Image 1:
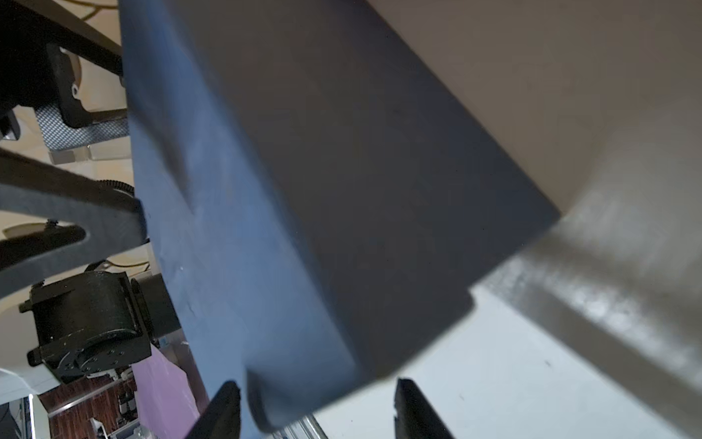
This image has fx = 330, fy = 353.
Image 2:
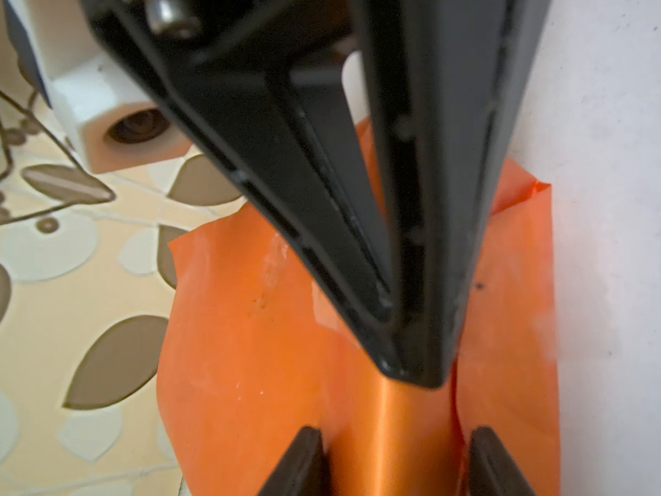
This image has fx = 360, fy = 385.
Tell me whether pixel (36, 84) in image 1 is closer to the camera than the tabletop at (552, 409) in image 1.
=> No.
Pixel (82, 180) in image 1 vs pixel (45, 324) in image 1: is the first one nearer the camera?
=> Yes.
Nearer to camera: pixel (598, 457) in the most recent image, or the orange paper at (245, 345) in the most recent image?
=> pixel (598, 457) in the most recent image
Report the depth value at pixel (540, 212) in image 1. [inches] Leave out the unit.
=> 3.6
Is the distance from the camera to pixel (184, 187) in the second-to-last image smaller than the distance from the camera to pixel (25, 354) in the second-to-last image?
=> Yes.
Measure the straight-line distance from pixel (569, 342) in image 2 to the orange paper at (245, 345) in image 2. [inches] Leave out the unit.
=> 4.8
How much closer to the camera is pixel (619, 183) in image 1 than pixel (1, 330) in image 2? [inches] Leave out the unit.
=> 13.7
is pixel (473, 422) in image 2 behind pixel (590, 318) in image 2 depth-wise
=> No.
